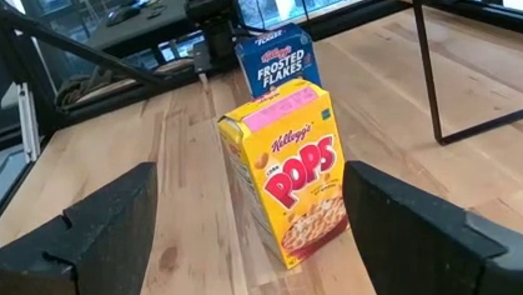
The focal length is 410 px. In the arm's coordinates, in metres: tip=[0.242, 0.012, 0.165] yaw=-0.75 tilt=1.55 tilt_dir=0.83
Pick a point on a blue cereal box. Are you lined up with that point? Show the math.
Blue cereal box: pixel (275, 55)
Where the gripper would land if it went straight down: below the picture
Gap right in the picture ≈ 0.032 m
Gap up in the picture ≈ 0.314 m
Picture right, in the arm's axes = (cos(yaw), sin(yaw)) = (cos(-0.75), sin(-0.75)) = (0.732, -0.682)
Picture up, in the arm's axes = (-sin(yaw), cos(yaw)) = (0.682, 0.732)
Move = gap right * picture right + gap up * picture up = 0.032 * (0.732, -0.682) + 0.314 * (0.682, 0.732) = (0.238, 0.208) m
Goal = tip + move = (0.242, 0.012) + (0.238, 0.208) = (0.480, 0.220) m
Distance to move = sqrt(0.238^2 + 0.208^2) = 0.316 m
Lined up (within 0.02 m)? 0.316 >= 0.02, so no
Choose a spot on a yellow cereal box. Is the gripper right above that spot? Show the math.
Yellow cereal box: pixel (280, 139)
Where the gripper would land if it went straight down: below the picture
Gap right in the picture ≈ 0.010 m
Gap up in the picture ≈ 0.151 m
Picture right, in the arm's axes = (cos(yaw), sin(yaw)) = (cos(-0.75), sin(-0.75)) = (0.732, -0.682)
Picture up, in the arm's axes = (-sin(yaw), cos(yaw)) = (0.682, 0.732)
Move = gap right * picture right + gap up * picture up = 0.010 * (0.732, -0.682) + 0.151 * (0.682, 0.732) = (0.110, 0.104) m
Goal = tip + move = (0.242, 0.012) + (0.110, 0.104) = (0.352, 0.116) m
Distance to move = sqrt(0.110^2 + 0.104^2) = 0.151 m
Lined up (within 0.02 m)? 0.151 >= 0.02, so no
